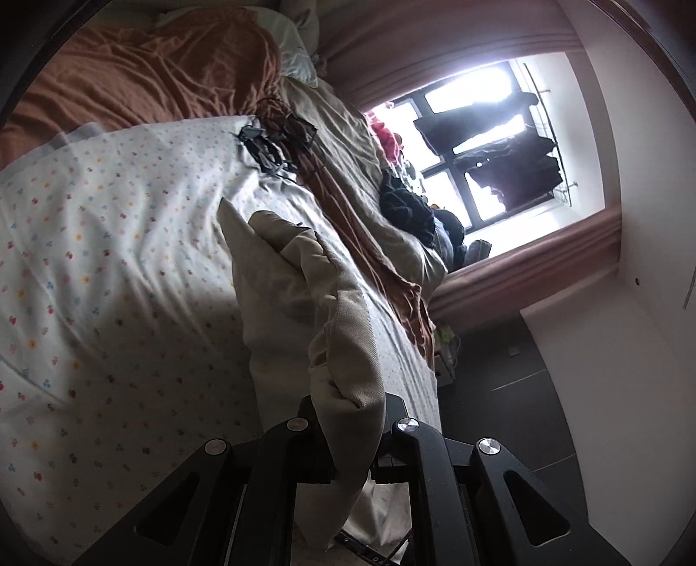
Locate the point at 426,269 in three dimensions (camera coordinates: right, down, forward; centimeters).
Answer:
(40.2, -16.1, 133.0)

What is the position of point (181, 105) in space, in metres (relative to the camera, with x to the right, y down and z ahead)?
(-0.321, -0.376, 0.329)

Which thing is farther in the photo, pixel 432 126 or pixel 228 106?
pixel 432 126

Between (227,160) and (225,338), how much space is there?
1.166 feet

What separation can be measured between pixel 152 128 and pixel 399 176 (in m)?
1.682

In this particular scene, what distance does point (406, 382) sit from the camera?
2.684 feet

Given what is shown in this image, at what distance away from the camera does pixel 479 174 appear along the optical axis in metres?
1.657

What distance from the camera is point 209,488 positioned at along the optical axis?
0.047 meters

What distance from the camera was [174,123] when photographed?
0.309 m

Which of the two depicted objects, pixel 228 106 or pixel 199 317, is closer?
pixel 199 317

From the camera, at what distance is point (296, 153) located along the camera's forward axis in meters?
0.695

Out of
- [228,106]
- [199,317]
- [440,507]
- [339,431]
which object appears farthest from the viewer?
[228,106]

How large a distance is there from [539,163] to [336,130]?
5.418ft

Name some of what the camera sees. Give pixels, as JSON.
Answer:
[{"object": "crumpled rust-brown blanket", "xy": [144, 74]}, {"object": "bed", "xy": [109, 270]}]

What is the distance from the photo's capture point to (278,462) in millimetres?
61

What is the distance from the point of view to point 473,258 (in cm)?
179.3

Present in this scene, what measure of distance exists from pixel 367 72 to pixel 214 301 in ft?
4.713

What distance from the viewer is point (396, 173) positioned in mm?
1520
